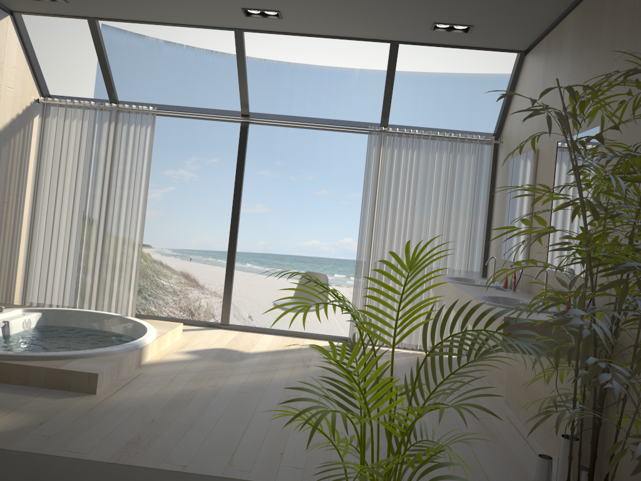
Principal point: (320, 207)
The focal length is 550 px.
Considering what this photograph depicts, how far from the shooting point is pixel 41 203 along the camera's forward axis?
552 centimetres

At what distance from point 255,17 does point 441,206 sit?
240 centimetres

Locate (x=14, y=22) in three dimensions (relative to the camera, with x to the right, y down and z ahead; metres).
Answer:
(-2.78, -1.68, 5.04)

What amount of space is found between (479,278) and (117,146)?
12.1 feet

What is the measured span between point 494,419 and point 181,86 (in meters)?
13.4

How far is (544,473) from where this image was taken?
2630 millimetres

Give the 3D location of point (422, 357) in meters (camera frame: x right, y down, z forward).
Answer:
(0.93, 1.37, 5.05)

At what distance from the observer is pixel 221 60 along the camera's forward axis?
15.5m

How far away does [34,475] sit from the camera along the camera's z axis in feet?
8.11

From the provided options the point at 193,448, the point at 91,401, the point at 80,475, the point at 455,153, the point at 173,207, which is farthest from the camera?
the point at 173,207

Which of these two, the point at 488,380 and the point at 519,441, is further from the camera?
the point at 488,380

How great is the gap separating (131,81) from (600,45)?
521 inches

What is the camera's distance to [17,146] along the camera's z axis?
5.26 m

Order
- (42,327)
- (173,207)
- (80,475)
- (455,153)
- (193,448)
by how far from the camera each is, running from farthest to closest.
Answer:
(173,207) → (455,153) → (42,327) → (193,448) → (80,475)

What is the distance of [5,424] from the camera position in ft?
9.03

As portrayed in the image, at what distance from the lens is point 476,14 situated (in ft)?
13.2

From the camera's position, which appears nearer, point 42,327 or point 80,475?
point 80,475

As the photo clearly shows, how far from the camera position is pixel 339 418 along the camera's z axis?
3.30 m

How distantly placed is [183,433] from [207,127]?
13178 mm

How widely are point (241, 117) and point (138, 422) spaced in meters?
3.27

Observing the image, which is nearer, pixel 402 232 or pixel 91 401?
pixel 91 401

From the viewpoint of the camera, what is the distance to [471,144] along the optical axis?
5.24 m

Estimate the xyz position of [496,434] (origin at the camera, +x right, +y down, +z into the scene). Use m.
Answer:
(1.04, 1.35, 3.28)
